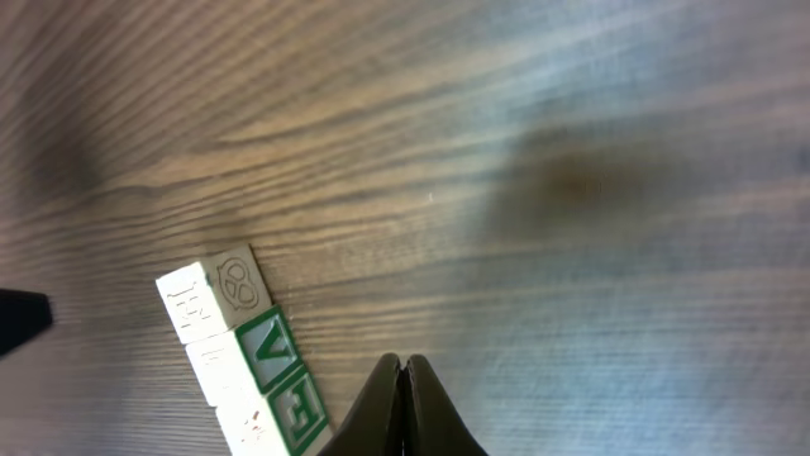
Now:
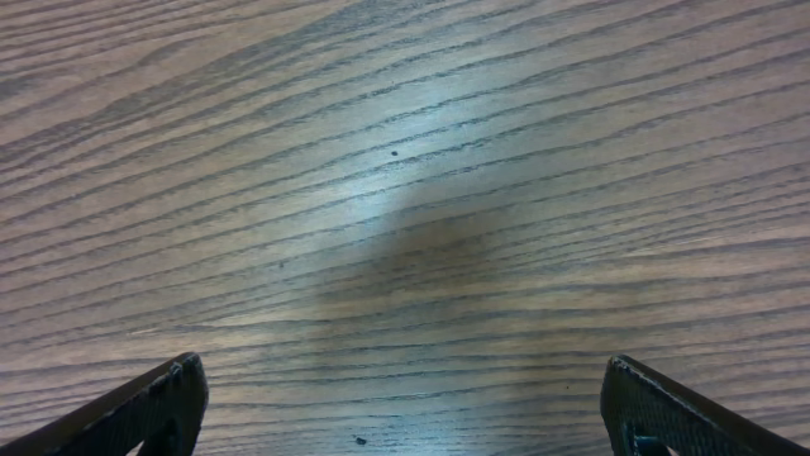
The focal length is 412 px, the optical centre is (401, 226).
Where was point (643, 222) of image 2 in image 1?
out of view
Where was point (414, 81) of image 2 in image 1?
out of view
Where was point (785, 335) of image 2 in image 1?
out of view
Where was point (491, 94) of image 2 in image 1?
out of view
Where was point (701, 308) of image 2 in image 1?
out of view
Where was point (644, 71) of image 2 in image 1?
out of view
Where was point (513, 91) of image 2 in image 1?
out of view
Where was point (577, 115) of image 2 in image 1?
out of view
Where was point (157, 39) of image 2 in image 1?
out of view
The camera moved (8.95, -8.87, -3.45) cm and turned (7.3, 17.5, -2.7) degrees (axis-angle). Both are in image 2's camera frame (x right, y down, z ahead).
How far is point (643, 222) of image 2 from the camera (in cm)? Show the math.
Same point in image 1: out of view, so can't triangulate
Depth ≈ 16.1 cm
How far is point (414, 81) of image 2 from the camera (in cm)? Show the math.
Same point in image 1: out of view, so can't triangulate
Depth ≈ 16.5 cm
